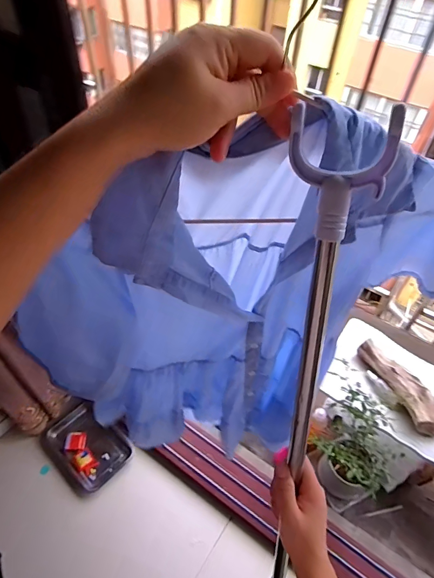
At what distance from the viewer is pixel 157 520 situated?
4.064 ft

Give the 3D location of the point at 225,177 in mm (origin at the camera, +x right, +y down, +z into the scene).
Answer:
(7, -93, 311)

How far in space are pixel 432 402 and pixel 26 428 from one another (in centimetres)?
136.7

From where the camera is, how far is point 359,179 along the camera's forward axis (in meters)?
0.265

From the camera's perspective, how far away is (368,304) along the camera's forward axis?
1.709 metres

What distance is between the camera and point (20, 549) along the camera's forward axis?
117.8cm

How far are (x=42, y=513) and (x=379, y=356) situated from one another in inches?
50.26

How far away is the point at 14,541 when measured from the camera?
3.887 feet

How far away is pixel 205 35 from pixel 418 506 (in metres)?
1.665

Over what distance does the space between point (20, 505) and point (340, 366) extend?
3.735 ft

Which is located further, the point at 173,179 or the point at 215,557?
the point at 215,557

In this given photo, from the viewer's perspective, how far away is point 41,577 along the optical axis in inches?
45.16

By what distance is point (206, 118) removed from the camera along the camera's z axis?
22.3 cm

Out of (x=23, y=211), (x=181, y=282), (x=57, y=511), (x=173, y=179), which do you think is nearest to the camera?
(x=23, y=211)

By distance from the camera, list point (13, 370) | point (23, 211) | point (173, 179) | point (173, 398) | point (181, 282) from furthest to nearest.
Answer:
point (13, 370), point (173, 398), point (181, 282), point (173, 179), point (23, 211)

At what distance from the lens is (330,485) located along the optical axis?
133.8 centimetres

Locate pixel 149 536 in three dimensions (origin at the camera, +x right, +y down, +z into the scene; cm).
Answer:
(-21.8, 80.5, 121.3)

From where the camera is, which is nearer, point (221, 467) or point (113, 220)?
point (113, 220)

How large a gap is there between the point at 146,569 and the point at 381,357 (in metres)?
1.050

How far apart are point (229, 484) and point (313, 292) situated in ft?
3.749

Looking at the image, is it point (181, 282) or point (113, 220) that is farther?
point (181, 282)

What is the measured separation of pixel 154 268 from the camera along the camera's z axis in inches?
13.05

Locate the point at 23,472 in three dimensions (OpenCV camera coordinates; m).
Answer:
(-0.658, 0.625, 1.270)
